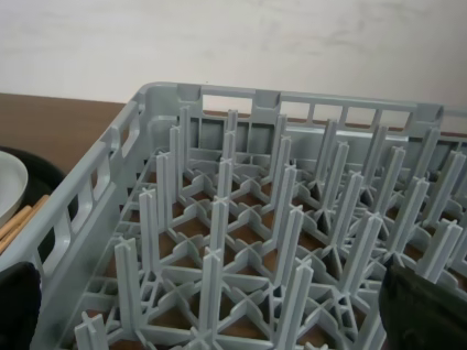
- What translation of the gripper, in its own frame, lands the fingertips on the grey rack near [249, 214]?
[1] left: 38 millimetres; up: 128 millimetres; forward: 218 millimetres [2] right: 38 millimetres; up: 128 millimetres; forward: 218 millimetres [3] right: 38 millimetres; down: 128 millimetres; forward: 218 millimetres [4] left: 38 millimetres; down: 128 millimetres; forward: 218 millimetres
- [3]
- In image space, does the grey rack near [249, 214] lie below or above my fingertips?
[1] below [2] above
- [2]
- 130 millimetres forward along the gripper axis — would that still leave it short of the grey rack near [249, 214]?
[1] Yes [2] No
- [1]
